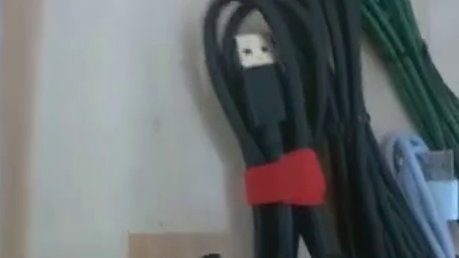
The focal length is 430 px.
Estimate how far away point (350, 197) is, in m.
0.169
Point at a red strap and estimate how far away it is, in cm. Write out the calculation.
Pixel: (288, 180)
Opposite edges: (245, 176), (323, 176)
Apparent span = 323 - 245 = 78 px
Physical span: about 2.8 cm
Depth = focal length * physical span / apparent span = 430 * 2.8 / 78 = 15.4 cm
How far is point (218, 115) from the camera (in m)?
0.167
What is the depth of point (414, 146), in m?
0.191
